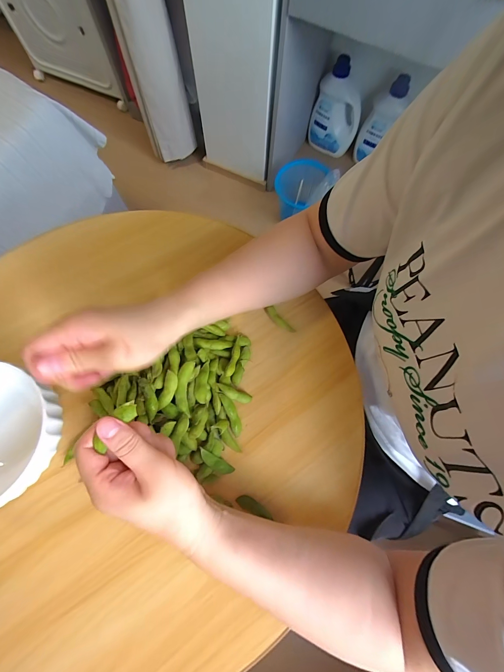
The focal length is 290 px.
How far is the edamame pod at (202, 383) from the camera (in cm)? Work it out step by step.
Edge pixels: (204, 363), (206, 403)
Actual size ≈ 4.9 cm
Apparent size = sqrt((206 - 204)^2 + (403 - 363)^2) = 40 px
Depth = focal length * actual size / apparent size = 290 * 4.9 / 40 = 35.5 cm
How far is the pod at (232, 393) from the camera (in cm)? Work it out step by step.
Edge pixels: (216, 384), (251, 400)
Actual size ≈ 4.7 cm
Apparent size = sqrt((251 - 216)^2 + (400 - 384)^2) = 38 px
Depth = focal length * actual size / apparent size = 290 * 4.7 / 38 = 35.9 cm
